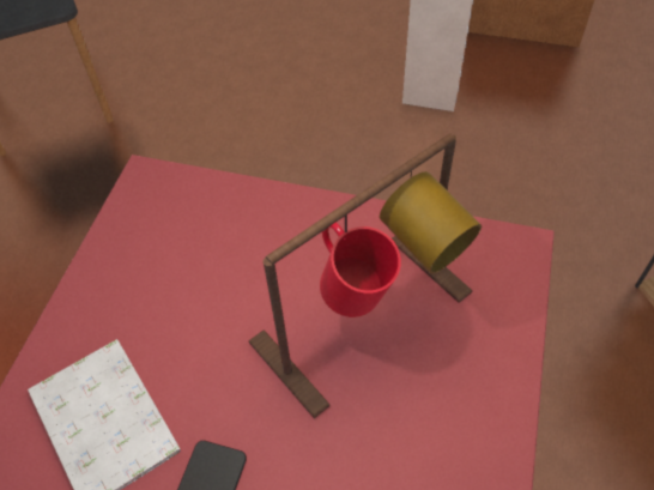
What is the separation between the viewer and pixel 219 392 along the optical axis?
1.021m

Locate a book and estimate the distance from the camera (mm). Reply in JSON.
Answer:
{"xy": [103, 424], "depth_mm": 985}

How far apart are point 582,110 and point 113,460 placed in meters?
2.067

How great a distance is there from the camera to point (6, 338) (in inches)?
77.98

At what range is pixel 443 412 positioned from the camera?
3.254 feet

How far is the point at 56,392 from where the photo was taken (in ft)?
3.334

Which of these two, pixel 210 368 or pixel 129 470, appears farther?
pixel 210 368

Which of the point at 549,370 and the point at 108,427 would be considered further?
the point at 549,370

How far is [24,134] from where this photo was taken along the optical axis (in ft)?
8.053

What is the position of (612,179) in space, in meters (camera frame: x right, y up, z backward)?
(0.939, 0.217, -2.258)

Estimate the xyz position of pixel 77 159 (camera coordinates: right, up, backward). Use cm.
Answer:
(-85.7, 29.2, -237.7)

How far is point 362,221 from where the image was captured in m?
1.197

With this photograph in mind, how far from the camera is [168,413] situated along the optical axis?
1004 mm

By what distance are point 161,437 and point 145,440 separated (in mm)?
22

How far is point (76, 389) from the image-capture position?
1.017 m

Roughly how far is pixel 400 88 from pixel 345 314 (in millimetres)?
1761

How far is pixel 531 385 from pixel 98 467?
2.048ft

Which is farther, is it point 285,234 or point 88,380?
point 285,234

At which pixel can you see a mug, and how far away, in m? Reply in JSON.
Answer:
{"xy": [359, 267], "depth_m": 0.964}
